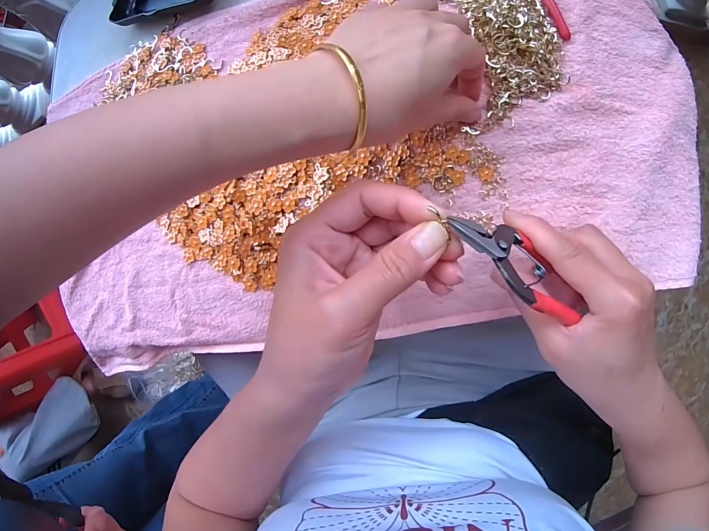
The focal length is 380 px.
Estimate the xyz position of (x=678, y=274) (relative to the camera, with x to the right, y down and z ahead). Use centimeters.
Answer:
(24.2, 0.9, 20.7)

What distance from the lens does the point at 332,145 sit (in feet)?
0.505

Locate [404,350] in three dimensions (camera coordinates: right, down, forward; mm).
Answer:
(52, 90, 391)

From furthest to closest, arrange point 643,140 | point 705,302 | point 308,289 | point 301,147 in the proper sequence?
point 705,302 → point 643,140 → point 308,289 → point 301,147

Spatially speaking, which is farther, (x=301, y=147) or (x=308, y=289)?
(x=308, y=289)

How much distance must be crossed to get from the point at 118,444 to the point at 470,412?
54.7 centimetres

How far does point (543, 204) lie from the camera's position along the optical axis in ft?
0.746

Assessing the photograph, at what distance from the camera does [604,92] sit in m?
0.203

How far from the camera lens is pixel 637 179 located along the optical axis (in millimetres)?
205

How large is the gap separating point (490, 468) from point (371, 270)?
210mm

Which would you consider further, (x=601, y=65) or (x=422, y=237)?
(x=601, y=65)

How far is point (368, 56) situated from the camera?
0.501ft

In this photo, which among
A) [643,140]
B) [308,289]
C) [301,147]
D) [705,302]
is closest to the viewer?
[301,147]

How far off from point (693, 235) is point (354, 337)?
262mm

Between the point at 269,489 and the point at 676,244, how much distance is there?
36.2cm

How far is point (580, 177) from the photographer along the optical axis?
220 mm

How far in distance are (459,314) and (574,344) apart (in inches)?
3.42

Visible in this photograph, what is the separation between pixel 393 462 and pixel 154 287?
0.241m

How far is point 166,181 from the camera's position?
0.415ft

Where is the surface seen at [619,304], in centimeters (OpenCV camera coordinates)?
(13.1, 2.1, 15.5)

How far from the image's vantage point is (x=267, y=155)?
138 millimetres

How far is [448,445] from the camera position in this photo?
0.898 ft
